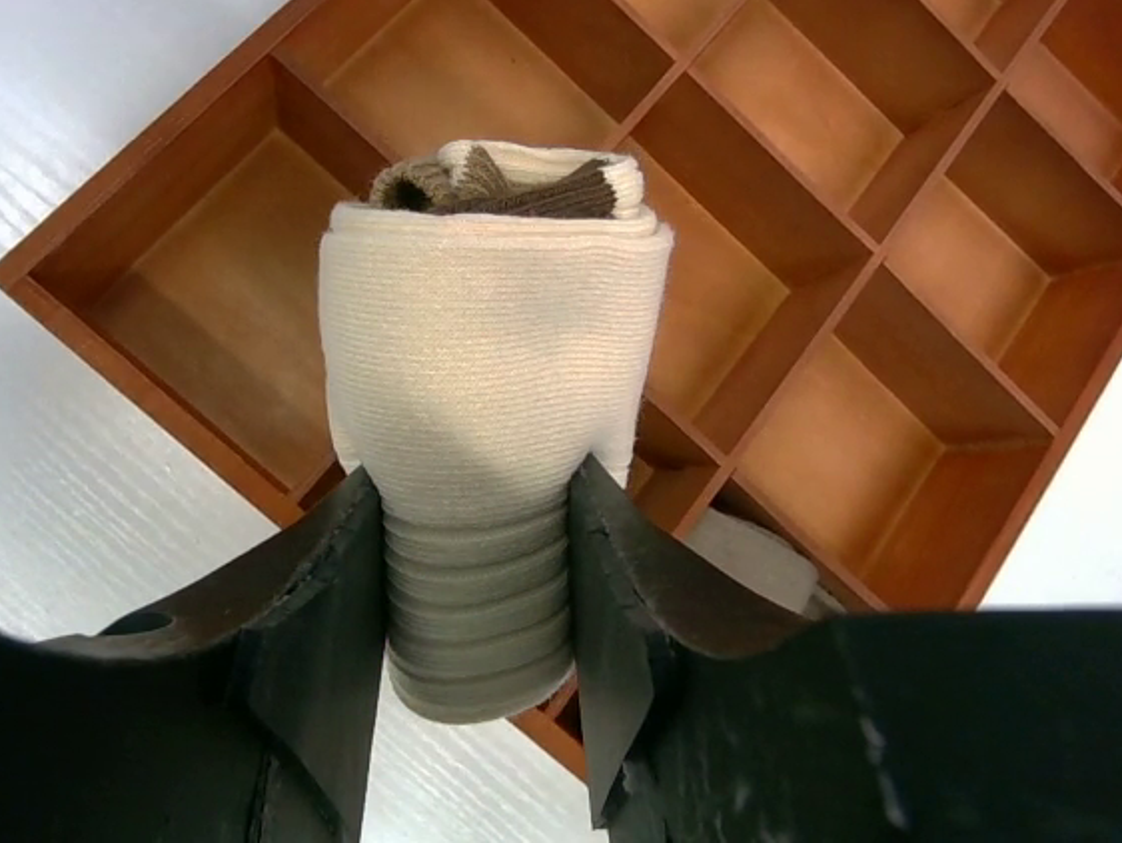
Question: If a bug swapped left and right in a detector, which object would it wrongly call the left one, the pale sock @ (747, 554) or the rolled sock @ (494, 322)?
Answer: The pale sock.

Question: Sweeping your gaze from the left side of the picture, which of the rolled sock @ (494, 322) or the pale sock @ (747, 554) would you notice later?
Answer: The pale sock.

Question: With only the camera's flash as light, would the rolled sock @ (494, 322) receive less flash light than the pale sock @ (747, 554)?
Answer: No.

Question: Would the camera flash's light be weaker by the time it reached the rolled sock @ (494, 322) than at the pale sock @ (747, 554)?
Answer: No.

